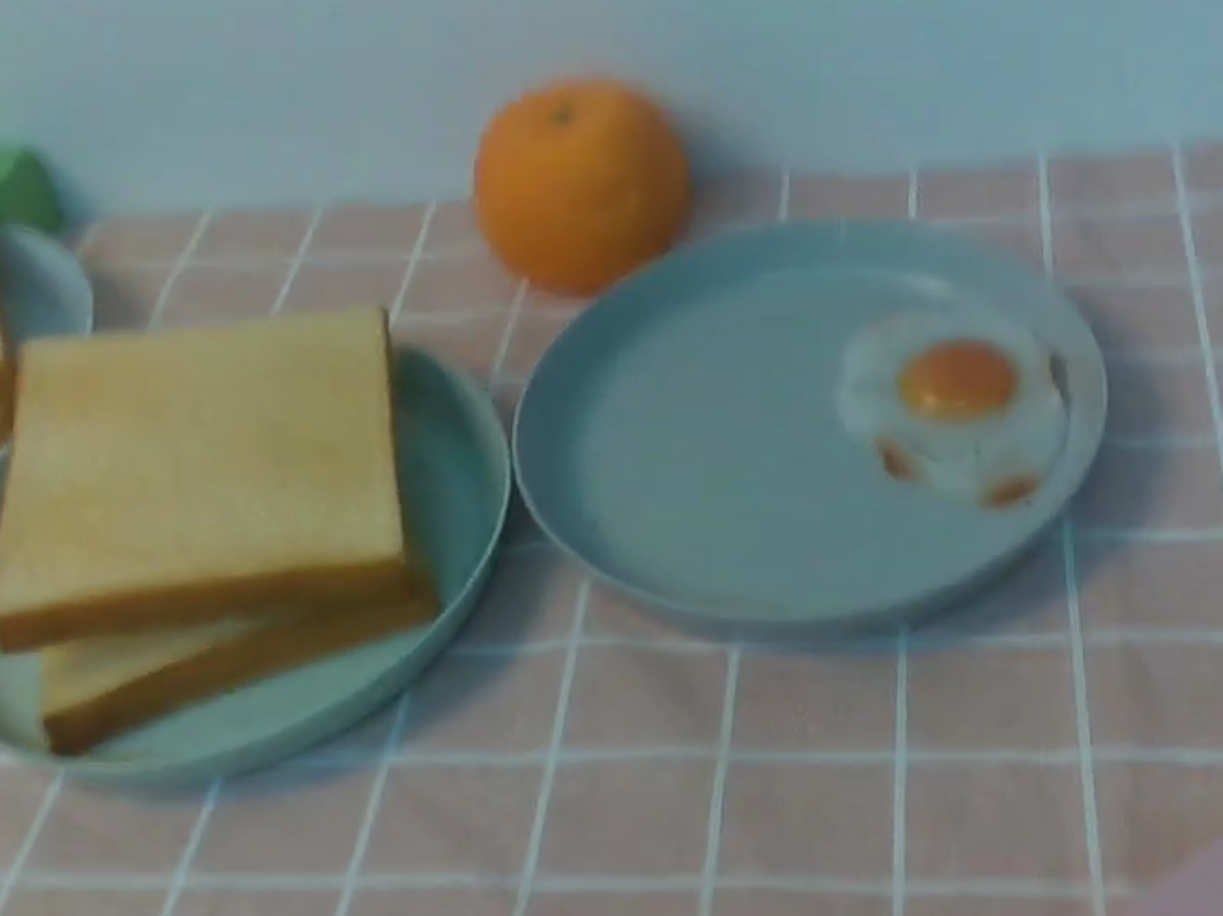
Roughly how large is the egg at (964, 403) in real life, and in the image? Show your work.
True size ≈ 7.7 cm
Opposite edges: (841, 375), (1067, 427)
Apparent size = √((1067 − 841)² + (427 − 375)²) = 232 px
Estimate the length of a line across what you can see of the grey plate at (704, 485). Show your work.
True size ≈ 18.2 cm
Opposite edges: (517, 429), (1102, 429)
Apparent size = 1102 − 517 = 585 px
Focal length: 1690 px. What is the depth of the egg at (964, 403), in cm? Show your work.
Distance from the camera = focal length × true size ÷ apparent size = 1690 × 7.7 ÷ 232 = 56.1 cm
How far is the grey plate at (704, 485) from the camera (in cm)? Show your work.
Distance from the camera = focal length × true size ÷ apparent size = 1690 × 18.2 ÷ 585 = 52.6 cm
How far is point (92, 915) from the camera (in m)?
0.448
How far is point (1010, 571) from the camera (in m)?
0.487
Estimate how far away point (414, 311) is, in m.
0.629
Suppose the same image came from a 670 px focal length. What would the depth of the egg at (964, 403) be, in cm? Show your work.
Distance from the camera = focal length × true size ÷ apparent size = 670 × 7.7 ÷ 232 = 22.2 cm
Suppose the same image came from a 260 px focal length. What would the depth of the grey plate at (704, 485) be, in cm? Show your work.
Distance from the camera = focal length × true size ÷ apparent size = 260 × 18.2 ÷ 585 = 8.1 cm
